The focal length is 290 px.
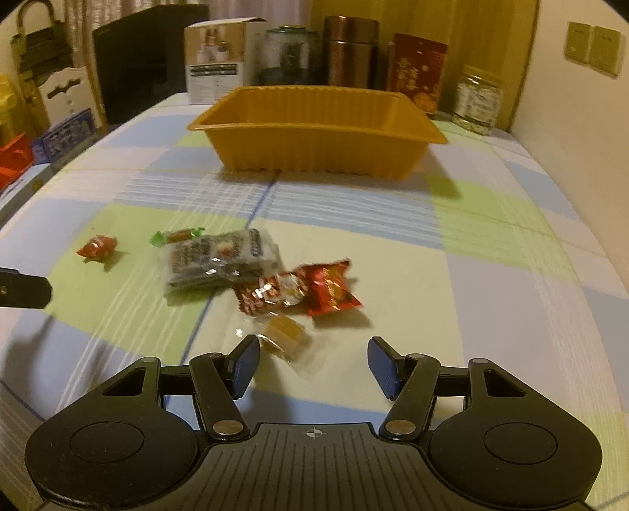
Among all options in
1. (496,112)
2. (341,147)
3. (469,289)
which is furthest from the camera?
(496,112)

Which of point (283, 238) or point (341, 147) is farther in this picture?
point (341, 147)

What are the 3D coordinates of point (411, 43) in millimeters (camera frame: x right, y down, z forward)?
(184, -430, 405)

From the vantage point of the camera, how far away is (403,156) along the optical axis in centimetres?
28.8

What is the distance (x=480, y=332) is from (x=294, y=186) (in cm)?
22.5

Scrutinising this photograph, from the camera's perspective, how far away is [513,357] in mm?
168

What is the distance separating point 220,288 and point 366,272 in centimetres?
10.8

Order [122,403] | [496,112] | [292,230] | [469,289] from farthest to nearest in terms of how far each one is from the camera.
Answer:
[496,112] > [292,230] > [469,289] > [122,403]

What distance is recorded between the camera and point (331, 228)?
25.3cm

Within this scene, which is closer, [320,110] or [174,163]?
[174,163]

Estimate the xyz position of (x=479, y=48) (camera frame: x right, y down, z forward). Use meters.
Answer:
(0.371, -0.502, 0.433)

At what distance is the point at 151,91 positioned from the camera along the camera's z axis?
677mm

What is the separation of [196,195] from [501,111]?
2.310 ft

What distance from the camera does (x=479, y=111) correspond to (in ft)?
1.524

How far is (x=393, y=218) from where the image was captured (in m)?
0.268

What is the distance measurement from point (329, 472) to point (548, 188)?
0.545 meters

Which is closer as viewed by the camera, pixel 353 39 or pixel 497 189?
pixel 497 189

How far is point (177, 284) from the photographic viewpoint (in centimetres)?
18.6

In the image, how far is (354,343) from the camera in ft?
0.581

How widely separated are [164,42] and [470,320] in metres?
0.942

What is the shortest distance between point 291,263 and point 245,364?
0.400 ft

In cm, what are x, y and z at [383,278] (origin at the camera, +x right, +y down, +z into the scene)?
(5.2, 0.5, 21.5)

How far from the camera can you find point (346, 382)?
0.522ft
